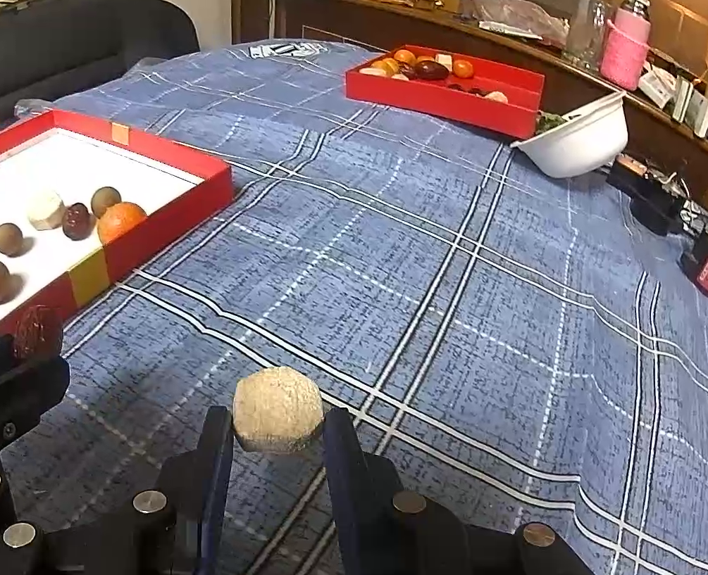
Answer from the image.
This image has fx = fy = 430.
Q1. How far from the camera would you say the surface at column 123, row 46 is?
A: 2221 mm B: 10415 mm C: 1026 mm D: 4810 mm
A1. C: 1026 mm

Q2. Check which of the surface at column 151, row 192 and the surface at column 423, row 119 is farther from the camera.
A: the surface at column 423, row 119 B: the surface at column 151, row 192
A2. A: the surface at column 423, row 119

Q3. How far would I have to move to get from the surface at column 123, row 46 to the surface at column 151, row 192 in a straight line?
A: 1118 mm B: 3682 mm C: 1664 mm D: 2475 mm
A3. A: 1118 mm

